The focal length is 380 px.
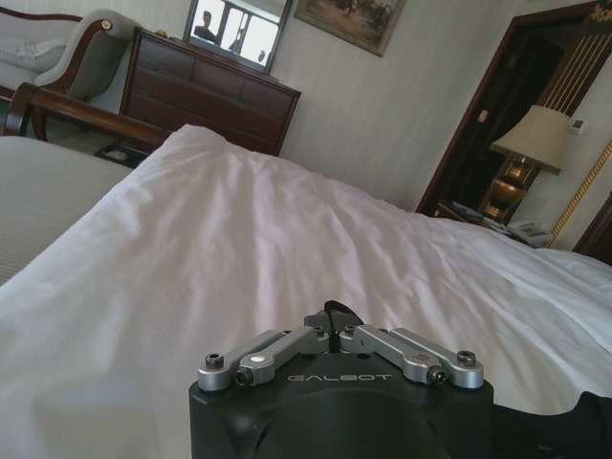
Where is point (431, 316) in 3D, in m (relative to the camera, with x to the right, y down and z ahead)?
(0.214, 0.142, 0.651)

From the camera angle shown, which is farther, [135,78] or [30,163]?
[135,78]

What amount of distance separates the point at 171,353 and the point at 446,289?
62.6 centimetres

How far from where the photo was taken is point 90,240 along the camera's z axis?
1.473 feet

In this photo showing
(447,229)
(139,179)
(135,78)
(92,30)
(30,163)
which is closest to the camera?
(139,179)

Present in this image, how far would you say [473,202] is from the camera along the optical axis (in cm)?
362.1

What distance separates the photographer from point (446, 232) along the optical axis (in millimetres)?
1466

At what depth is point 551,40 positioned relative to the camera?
3.101m

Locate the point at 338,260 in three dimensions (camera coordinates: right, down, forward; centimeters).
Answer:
(5.6, 4.8, 70.2)

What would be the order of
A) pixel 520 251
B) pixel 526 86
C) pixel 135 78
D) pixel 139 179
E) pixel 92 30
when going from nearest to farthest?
pixel 139 179 < pixel 520 251 < pixel 92 30 < pixel 135 78 < pixel 526 86

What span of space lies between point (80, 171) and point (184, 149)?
1.149 feet

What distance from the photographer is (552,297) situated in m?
1.003

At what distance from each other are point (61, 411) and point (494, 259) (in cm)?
126.6

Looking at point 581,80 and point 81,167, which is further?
point 581,80

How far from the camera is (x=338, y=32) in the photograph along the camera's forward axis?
306.3 cm

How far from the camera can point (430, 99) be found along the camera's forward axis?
3.402m

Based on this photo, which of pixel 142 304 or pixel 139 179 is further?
pixel 139 179

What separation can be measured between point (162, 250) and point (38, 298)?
17.5cm

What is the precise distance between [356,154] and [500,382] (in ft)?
10.244

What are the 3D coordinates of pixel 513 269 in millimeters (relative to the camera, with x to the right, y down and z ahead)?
(638, 106, 1168)

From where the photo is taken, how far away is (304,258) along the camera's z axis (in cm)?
65.9

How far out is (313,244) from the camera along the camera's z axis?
0.730 m

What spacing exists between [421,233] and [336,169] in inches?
91.02
